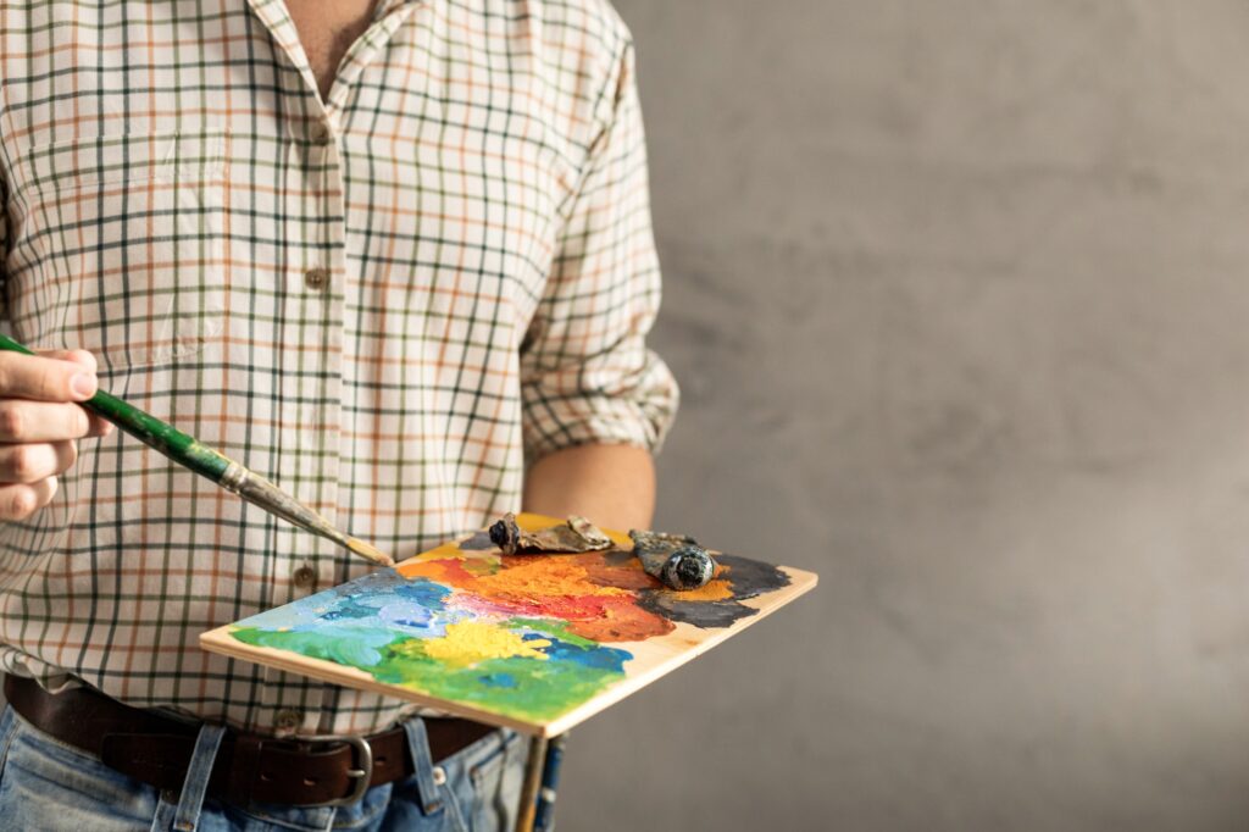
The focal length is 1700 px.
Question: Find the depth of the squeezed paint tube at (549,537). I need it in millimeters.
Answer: 1015

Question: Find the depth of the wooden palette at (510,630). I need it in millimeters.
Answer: 892

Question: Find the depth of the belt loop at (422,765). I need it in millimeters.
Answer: 1066

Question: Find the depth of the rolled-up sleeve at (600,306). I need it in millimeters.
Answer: 1195

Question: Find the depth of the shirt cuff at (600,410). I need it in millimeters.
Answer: 1212

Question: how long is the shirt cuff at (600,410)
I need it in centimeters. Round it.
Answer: 11

